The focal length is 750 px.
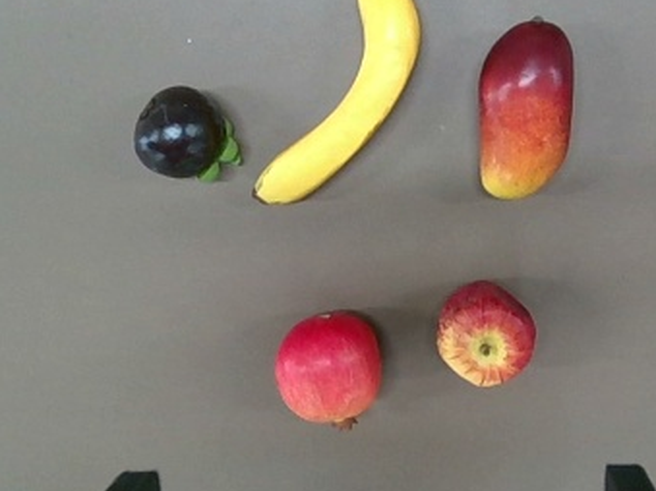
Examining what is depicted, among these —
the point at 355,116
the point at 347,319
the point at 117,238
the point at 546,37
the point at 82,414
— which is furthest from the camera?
the point at 82,414

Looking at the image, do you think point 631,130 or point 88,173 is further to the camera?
point 88,173

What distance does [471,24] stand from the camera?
1.667 feet

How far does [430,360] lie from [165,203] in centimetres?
23.4

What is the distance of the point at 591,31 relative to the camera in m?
0.50

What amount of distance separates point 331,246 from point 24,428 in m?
0.30

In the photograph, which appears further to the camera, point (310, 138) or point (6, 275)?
point (6, 275)

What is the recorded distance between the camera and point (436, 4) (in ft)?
1.67

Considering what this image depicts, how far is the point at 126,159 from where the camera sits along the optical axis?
57.6 centimetres

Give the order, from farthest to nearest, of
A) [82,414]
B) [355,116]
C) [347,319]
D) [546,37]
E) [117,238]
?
1. [82,414]
2. [117,238]
3. [347,319]
4. [355,116]
5. [546,37]

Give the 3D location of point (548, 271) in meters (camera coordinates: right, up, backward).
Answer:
(0.166, -0.020, -0.551)

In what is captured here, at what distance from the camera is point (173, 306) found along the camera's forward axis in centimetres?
60.6

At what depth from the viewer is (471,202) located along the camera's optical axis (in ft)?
1.79

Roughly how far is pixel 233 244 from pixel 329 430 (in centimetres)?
17.0

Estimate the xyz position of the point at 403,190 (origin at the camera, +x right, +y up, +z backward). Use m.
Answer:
(0.056, 0.041, -0.550)

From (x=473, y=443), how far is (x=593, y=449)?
97mm

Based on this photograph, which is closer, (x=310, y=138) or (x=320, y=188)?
(x=310, y=138)

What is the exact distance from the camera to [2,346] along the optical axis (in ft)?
2.09

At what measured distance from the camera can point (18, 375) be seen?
25.34 inches

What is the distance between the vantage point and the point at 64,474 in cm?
66.5

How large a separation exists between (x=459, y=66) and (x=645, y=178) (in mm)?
159

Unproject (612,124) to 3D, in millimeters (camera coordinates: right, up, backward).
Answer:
(204, 87, -512)

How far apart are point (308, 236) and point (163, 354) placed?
6.05 inches
